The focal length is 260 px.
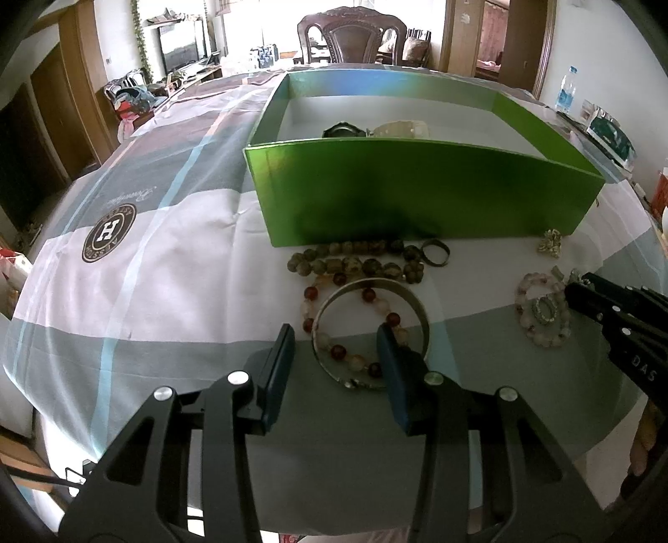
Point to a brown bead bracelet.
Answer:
(355, 259)

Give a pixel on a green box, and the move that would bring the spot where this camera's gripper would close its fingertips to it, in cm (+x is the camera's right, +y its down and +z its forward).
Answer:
[418, 188], offset (4.6, -7.7, 0.1)

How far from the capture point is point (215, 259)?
0.534ft

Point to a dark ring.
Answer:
[436,253]

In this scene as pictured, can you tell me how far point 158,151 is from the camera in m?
0.285

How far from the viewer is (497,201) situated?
0.139 metres

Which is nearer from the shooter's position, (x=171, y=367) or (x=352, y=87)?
(x=171, y=367)

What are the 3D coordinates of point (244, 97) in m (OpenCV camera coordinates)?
(-0.174, -0.322, 0.395)

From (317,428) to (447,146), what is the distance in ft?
0.490

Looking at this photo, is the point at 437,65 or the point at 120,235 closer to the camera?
the point at 120,235

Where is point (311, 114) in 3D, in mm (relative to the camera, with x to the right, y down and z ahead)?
(-28, -178, 266)

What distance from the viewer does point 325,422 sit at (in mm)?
104

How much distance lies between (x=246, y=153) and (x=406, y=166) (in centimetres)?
7.9

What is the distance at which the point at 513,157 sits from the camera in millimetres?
111

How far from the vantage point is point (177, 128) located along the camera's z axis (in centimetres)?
33.8

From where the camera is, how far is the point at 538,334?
12.3 cm

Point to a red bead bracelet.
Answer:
(368, 295)

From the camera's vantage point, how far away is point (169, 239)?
0.176 meters

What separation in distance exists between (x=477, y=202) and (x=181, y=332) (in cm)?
19.8

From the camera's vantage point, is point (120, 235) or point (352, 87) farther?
point (352, 87)

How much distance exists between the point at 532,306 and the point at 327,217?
15.0 centimetres

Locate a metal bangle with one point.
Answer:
[411,303]
